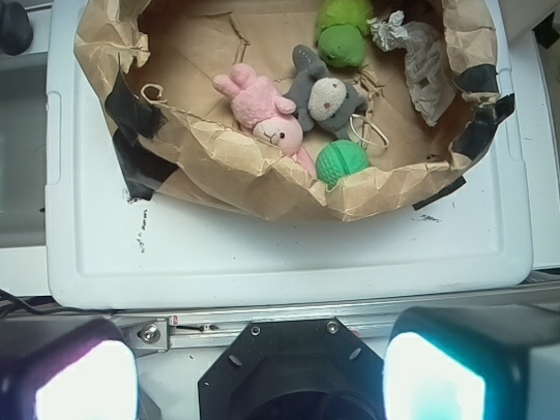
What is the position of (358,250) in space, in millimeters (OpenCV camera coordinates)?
(70, 36, 311)

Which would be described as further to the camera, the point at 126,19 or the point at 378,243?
the point at 378,243

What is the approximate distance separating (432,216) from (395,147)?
73 mm

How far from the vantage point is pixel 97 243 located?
0.292 metres

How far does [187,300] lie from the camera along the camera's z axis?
0.967 feet

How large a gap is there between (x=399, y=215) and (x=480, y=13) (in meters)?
0.167

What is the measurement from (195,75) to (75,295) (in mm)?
228

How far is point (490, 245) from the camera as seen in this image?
323 mm

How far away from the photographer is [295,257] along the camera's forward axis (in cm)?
30.6

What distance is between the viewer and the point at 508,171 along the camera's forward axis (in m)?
0.330

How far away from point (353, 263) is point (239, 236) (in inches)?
4.11

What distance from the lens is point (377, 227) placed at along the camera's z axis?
314 mm

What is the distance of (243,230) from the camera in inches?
11.95

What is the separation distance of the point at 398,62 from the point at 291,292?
0.226 m

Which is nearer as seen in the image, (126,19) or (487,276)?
(126,19)

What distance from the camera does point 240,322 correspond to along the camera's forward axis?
30.2 cm

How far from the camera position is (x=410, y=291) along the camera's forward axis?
0.312 meters

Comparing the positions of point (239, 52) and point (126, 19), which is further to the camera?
point (239, 52)

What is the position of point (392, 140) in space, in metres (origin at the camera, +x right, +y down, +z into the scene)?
(0.098, -0.061, 0.305)

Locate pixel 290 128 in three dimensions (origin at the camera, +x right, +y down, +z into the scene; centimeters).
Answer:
(0.8, -6.4, 27.1)
